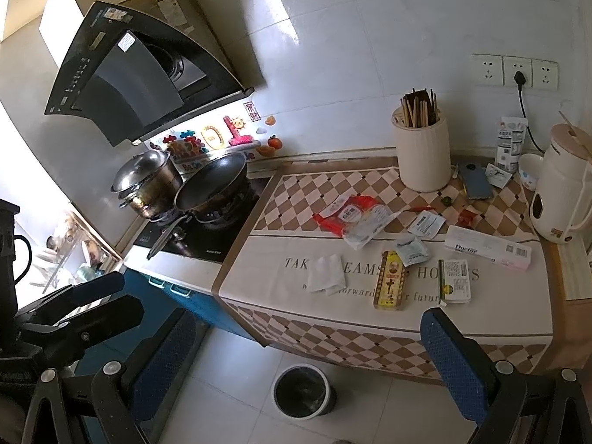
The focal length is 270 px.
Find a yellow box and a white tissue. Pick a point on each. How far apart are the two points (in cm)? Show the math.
Yellow box: at (391, 282), depth ≈ 53.7 cm
White tissue: at (323, 272), depth ≈ 63.1 cm
Difference in the image plane ≈ 13.9 cm
Depth difference = 63.1 − 53.7 = 9.4 cm
Straight-line distance = √(difference in the image plane² + depth difference²) = √(13.9² + 9.4²) = 16.8 cm
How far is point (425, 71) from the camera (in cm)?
56.4
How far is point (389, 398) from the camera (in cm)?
98.8
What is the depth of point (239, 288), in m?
0.688
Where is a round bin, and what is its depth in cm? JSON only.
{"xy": [305, 390], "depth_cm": 106.3}
